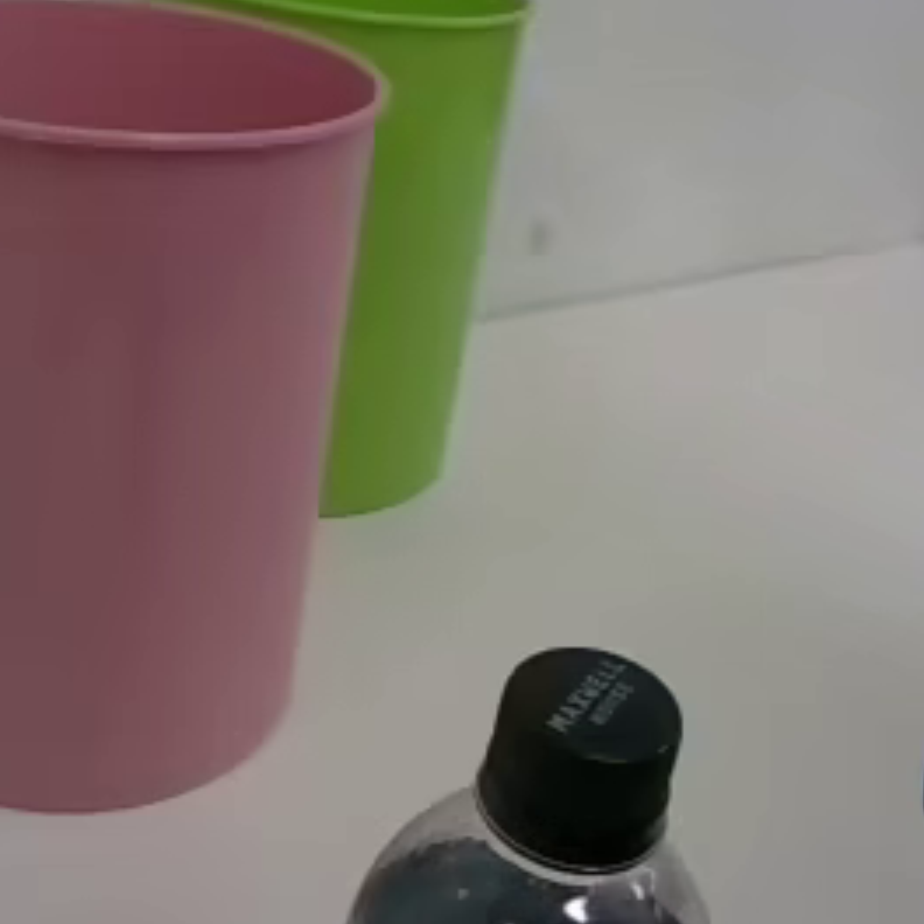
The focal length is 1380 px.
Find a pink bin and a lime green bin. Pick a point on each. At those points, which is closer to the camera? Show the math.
Pink bin: at (92, 386), depth ≈ 36.8 cm
Lime green bin: at (407, 211), depth ≈ 55.5 cm
Depths: 36.8 < 55.5
Closer to the camera: pink bin
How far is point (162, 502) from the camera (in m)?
0.392
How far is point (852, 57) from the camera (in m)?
0.916
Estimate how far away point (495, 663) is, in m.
0.531
